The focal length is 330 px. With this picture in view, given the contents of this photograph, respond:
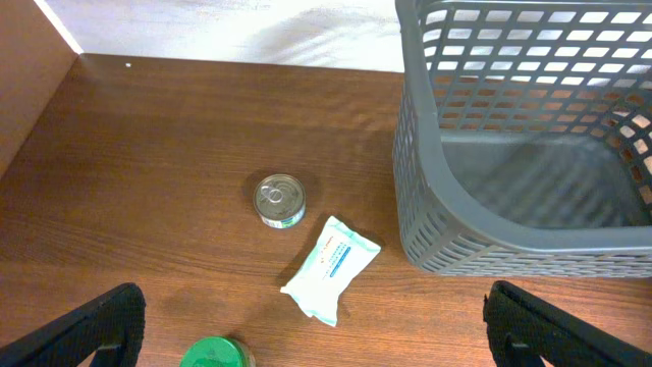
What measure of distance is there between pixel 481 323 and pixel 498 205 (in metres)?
0.463

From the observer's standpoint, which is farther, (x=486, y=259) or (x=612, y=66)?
(x=612, y=66)

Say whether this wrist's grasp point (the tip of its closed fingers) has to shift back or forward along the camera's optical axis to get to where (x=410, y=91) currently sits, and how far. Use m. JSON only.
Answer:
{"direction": "forward", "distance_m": 0.168}

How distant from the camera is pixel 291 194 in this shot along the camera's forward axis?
1.594ft

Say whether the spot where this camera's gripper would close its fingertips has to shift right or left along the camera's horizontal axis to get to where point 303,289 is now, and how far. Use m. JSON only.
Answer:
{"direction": "left", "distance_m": 0.030}

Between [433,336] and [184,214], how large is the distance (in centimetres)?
39.4

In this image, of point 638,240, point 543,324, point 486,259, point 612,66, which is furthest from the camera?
point 612,66

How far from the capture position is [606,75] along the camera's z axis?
0.437 meters

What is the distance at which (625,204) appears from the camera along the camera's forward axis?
19.38 inches

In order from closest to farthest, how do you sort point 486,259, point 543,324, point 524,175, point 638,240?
point 543,324 < point 638,240 < point 486,259 < point 524,175

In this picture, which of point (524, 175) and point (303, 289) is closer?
point (303, 289)

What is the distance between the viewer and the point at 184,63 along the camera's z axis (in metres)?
0.656

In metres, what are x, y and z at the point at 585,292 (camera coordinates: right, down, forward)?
(0.362, 0.151, 0.457)

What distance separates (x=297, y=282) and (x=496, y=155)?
373 mm

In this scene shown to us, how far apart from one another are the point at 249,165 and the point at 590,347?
20.47 inches

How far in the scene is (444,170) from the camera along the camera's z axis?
0.741 feet

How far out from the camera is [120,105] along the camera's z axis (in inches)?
23.74

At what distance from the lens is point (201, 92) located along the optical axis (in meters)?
0.621

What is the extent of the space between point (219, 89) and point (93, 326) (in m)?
0.615

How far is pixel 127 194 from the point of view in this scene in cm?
51.8

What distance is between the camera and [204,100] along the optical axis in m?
0.612

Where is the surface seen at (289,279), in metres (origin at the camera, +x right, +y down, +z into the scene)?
(-0.051, 0.133, 0.460)

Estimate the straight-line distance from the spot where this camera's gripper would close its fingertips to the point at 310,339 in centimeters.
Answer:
37.0

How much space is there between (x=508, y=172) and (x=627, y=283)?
0.713 feet

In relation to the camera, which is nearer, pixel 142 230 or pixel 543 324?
pixel 543 324

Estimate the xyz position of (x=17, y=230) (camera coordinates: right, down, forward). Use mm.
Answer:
(-459, 69, 486)

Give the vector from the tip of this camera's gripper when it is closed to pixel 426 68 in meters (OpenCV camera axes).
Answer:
(0.082, -0.127, 0.172)
